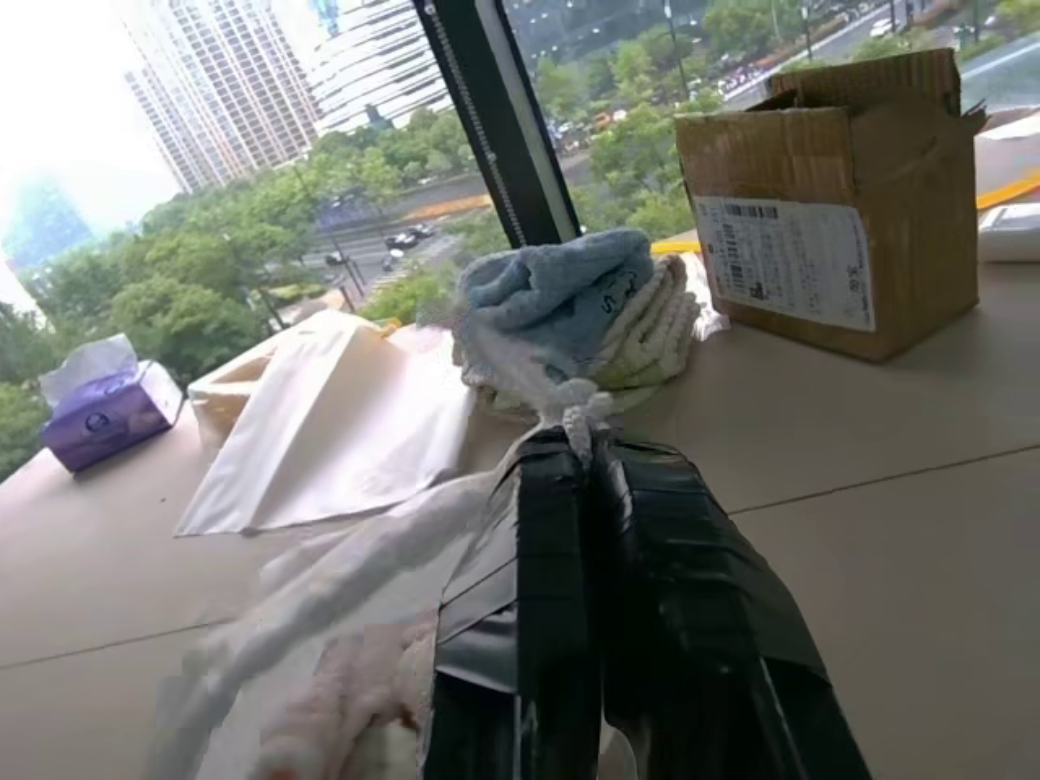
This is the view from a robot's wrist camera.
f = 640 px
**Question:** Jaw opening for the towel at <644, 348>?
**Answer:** 0.050 m.

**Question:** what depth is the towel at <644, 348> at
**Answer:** 0.386 m.

